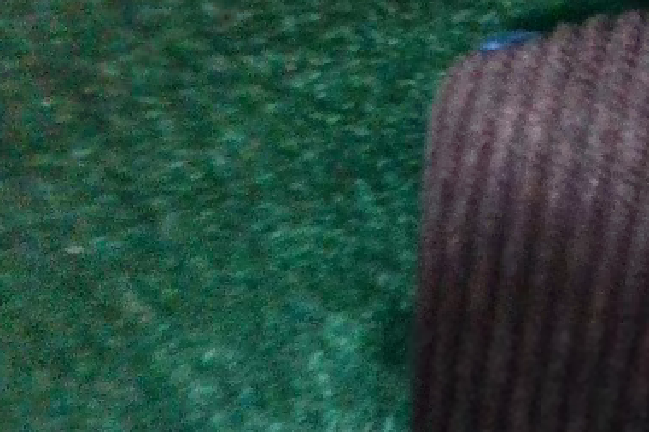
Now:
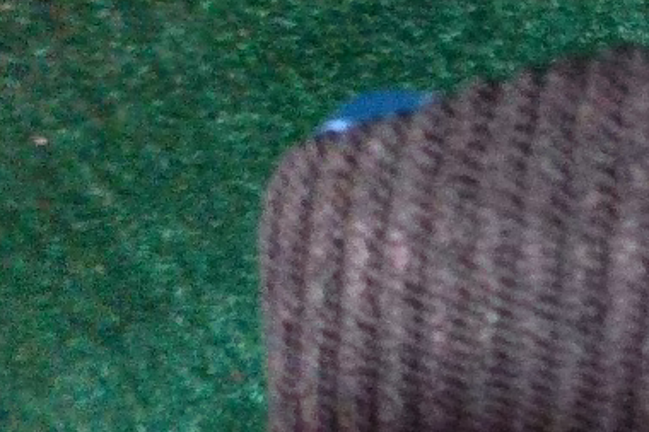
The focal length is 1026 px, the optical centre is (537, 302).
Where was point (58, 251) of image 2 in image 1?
[89, 369]
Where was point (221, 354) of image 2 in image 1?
out of view
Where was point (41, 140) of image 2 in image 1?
[75, 251]
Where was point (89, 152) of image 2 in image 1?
[128, 265]
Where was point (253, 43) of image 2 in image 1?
[318, 154]
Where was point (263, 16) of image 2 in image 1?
[331, 125]
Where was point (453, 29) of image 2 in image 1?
hidden
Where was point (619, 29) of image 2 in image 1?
out of view
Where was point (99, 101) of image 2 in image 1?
[142, 211]
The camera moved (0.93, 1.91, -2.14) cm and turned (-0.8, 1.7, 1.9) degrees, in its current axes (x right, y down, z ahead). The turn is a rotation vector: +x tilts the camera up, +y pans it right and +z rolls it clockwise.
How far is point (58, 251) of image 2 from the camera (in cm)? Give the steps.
Same point in image 1: (89, 369)
Lens distortion: too large to triangulate
Depth by eye ≈ 17.7 cm
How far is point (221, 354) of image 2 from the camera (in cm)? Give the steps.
Same point in image 1: out of view, so can't triangulate
Depth by eye ≈ 18.5 cm
